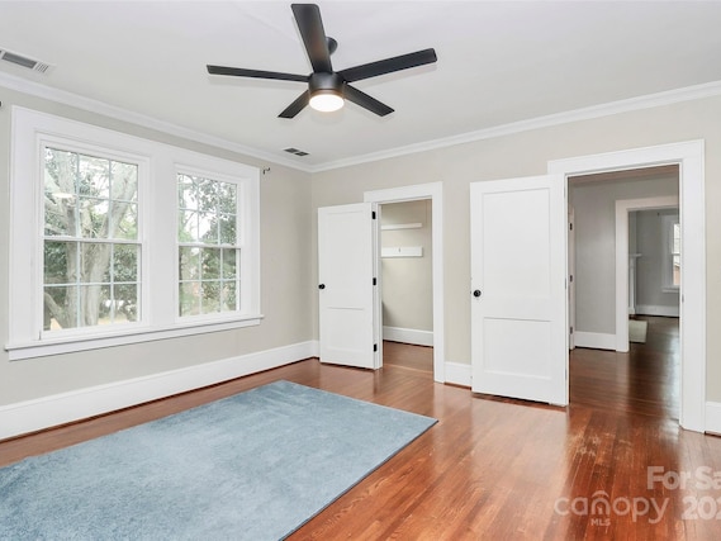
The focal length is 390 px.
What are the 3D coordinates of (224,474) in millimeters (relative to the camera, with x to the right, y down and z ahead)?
(-801, 1211, 2348)

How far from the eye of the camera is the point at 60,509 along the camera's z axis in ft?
6.69

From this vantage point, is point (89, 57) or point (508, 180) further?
point (508, 180)

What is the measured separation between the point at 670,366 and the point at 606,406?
1.98 metres

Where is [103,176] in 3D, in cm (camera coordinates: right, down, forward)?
(-224, -82, 348)

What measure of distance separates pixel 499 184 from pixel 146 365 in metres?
3.68

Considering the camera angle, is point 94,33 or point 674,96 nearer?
point 94,33

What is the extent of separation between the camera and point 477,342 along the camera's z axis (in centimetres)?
379

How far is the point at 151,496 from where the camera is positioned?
2.14 meters

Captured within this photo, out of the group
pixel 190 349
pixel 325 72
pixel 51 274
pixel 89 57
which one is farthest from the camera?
pixel 190 349

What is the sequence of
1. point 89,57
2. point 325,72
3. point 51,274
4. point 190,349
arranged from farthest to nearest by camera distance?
point 190,349 → point 51,274 → point 89,57 → point 325,72

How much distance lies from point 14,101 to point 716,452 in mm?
5454

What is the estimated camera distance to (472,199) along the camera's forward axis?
3.78 metres

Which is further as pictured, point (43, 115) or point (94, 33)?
point (43, 115)

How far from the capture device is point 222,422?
3.13 metres

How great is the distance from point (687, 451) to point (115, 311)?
4536 mm

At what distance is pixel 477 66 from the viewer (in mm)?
2668

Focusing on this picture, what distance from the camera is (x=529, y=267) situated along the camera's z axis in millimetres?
3528

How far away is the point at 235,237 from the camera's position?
457cm

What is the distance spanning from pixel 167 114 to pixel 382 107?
221 cm

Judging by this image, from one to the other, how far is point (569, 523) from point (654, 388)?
2712 mm

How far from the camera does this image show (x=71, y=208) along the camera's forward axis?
328cm

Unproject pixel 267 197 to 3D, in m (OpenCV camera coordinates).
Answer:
(-1.12, -0.90, 4.82)
